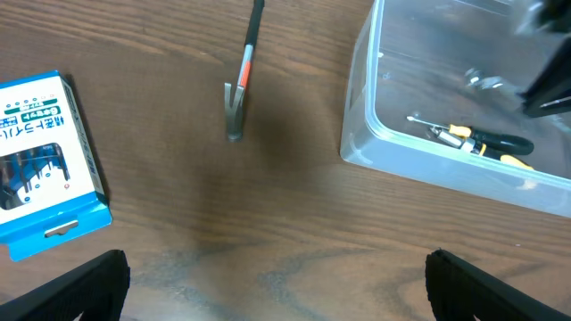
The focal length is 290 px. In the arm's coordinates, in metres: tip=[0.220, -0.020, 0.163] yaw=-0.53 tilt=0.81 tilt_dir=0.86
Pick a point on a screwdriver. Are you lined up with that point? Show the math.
Screwdriver: pixel (512, 144)
Where the gripper would land if lowered vertically: (249, 263)
Offset right in the image ≈ 0.288 m
Offset up in the image ≈ 0.128 m
Image right, in the arm's axes = (cos(yaw), sin(yaw)) = (cos(-0.53), sin(-0.53)) = (0.863, -0.506)
Image up, in the arm's axes = (-sin(yaw), cos(yaw)) = (0.506, 0.863)
Move = offset right · image right + offset up · image up = 0.288 · (0.863, -0.506) + 0.128 · (0.506, 0.863) = (0.313, -0.035) m
Target = tip + move = (0.220, -0.020) + (0.313, -0.035) = (0.533, -0.055) m
Distance to move = √(0.313² + (-0.035)²) = 0.315 m
Lined up (within 0.02 m)? 0.315 ≥ 0.02, so no
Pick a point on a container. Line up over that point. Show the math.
Container: pixel (426, 39)
Where the gripper would land if lowered vertically: (249, 263)
Offset right in the image ≈ 0.216 m
Offset up in the image ≈ 0.277 m
Image right, in the arm's axes = (cos(yaw), sin(yaw)) = (cos(-0.53), sin(-0.53)) = (0.863, -0.506)
Image up, in the arm's axes = (-sin(yaw), cos(yaw)) = (0.506, 0.863)
Move = offset right · image right + offset up · image up = 0.216 · (0.863, -0.506) + 0.277 · (0.506, 0.863) = (0.327, 0.130) m
Target = tip + move = (0.220, -0.020) + (0.327, 0.130) = (0.547, 0.110) m
Distance to move = √(0.327² + 0.130²) = 0.352 m
Lined up to begin with (within 0.02 m)? 0.352 ≥ 0.02, so no
